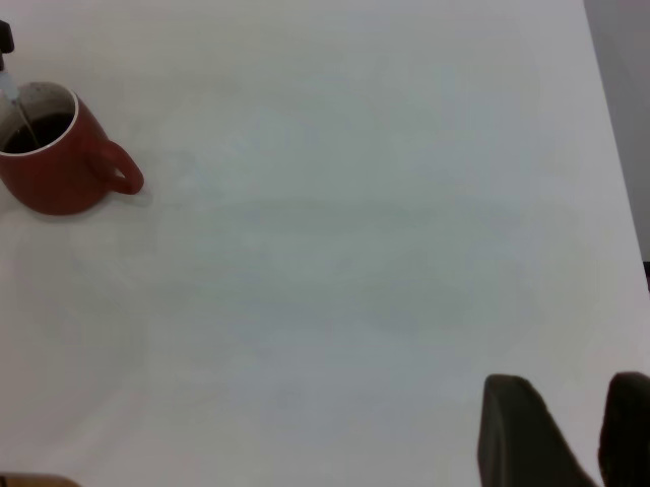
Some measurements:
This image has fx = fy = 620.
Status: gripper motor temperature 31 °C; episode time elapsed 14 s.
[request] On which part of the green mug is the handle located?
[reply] The mug is red, not green.
[request] From where this photo was taken, how far away is the point at (576, 441)? Roughly is fine.
[reply] 47 centimetres
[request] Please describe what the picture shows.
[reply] The picture shows a pale, mostly empty tabletop with a red mug holding a dark liquid and a thin utensil at the upper left, a partly visible brownish object at the lower left, and dark gripper fingers at the lower right.
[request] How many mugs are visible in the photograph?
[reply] There is one mug visible in the photograph.
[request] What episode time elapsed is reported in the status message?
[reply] The reported episode time elapsed is 14 s.
